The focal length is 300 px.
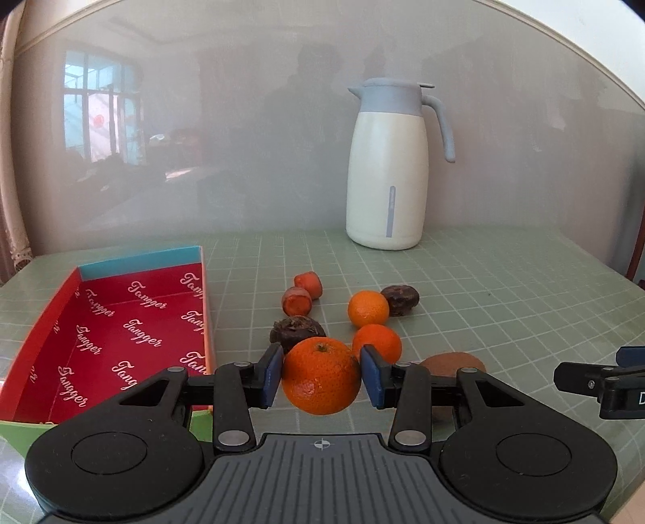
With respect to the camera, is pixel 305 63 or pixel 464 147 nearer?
pixel 305 63

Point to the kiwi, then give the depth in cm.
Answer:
(451, 362), 18.8 cm

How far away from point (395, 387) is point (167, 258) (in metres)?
0.299

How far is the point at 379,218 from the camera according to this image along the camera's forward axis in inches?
17.14

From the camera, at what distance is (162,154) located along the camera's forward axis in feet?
1.517

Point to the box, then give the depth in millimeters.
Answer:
(137,318), 286 millimeters

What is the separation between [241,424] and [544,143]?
2.628ft

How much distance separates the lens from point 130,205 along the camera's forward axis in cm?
49.1

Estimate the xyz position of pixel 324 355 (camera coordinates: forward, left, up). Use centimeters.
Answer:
(12.6, -0.1, -3.2)

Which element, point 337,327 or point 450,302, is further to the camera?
point 450,302

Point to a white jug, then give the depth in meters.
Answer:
(387, 177), 0.410 meters

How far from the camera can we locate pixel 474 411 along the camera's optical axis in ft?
0.220

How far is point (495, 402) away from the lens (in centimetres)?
7.7

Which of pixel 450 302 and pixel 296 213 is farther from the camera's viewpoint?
pixel 296 213

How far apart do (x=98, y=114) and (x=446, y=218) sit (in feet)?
2.437

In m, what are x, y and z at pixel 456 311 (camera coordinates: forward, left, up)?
(0.314, -0.151, -0.037)

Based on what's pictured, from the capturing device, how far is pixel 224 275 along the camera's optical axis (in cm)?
38.8

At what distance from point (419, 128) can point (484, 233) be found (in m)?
0.276

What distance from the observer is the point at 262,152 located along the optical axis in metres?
0.490

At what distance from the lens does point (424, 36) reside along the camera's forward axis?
1.345ft
